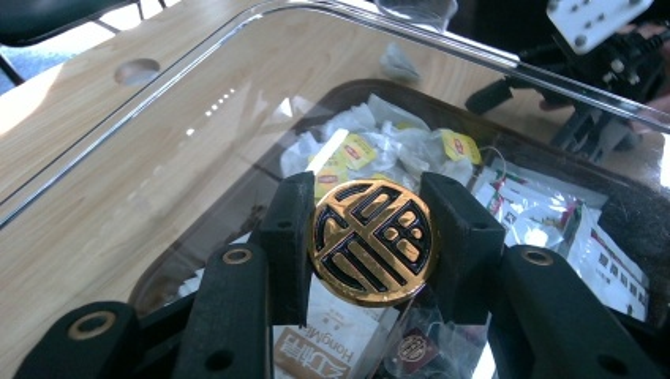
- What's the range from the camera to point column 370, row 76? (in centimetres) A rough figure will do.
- 38 centimetres.
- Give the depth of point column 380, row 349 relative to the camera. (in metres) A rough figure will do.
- 0.20 metres.
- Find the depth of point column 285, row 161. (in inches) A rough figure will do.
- 9 inches.
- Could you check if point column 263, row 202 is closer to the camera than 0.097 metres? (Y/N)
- N.
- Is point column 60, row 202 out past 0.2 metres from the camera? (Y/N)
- Y.
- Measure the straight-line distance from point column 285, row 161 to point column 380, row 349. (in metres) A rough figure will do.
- 0.13 metres.
